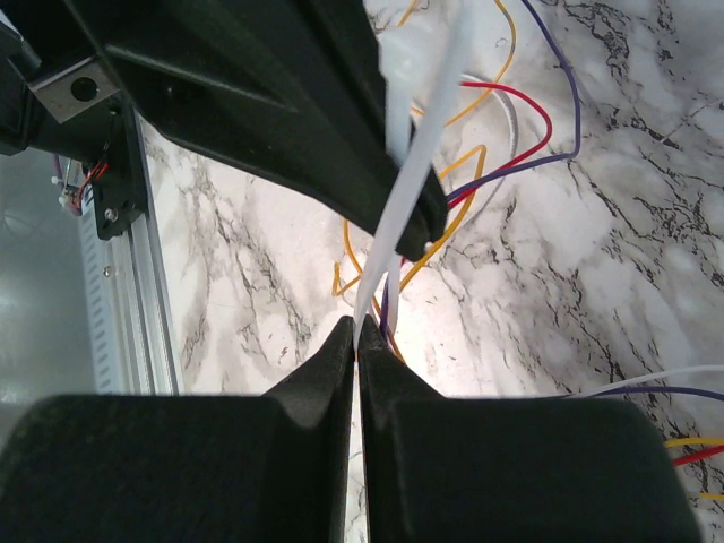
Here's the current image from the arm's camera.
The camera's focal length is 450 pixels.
> In this image, which is closer: the point at (586,471) or the point at (151,76)?
The point at (586,471).
> In this image, which is closer: the point at (643,272) or the point at (518,115)?
The point at (643,272).
> In this image, which is closer: the point at (191,88) or the point at (544,364)?
The point at (191,88).
> Give me the depth of the point at (569,283).
Around 174 mm.
> What distance separates the point at (518,115) from the point at (569,283)?
Around 77 mm.
